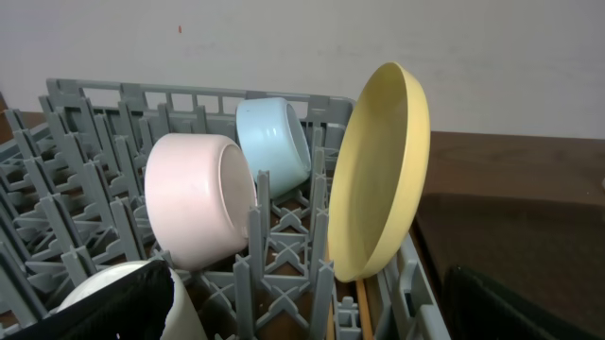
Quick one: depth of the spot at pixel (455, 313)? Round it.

9 cm.

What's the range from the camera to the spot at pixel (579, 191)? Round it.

47 cm.

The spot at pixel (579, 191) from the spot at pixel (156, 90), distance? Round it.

66 cm.

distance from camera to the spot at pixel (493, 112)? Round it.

62 cm.

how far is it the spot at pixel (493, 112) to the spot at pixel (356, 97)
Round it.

28 cm.

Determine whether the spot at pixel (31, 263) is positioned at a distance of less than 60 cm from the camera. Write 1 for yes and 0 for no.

1

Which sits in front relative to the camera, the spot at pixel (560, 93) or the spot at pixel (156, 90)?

The spot at pixel (156, 90).

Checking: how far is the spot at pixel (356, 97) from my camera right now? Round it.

60 cm.

